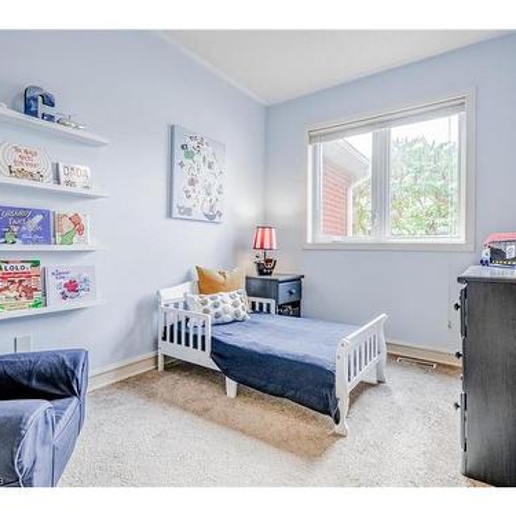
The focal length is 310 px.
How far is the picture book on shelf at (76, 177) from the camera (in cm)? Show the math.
Opposite edges: (57, 174), (91, 178)
Physical size ≈ 22.8 cm
Size in the image = √((91 − 57)² + (178 − 174)²) = 34 px
Depth = focal length × physical size / size in the image = 310 × 22.8 / 34 = 207.9 cm
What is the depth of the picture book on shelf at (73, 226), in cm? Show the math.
Opposite edges: (54, 228), (89, 228)
Physical size ≈ 22.8 cm
Size in the image = 89 − 54 = 35 px
Depth = focal length × physical size / size in the image = 310 × 22.8 / 35 = 201.9 cm
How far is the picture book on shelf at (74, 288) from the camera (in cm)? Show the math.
Opposite edges: (45, 286), (96, 286)
Physical size ≈ 33.6 cm
Size in the image = 96 − 45 = 51 px
Depth = focal length × physical size / size in the image = 310 × 33.6 / 51 = 204.2 cm
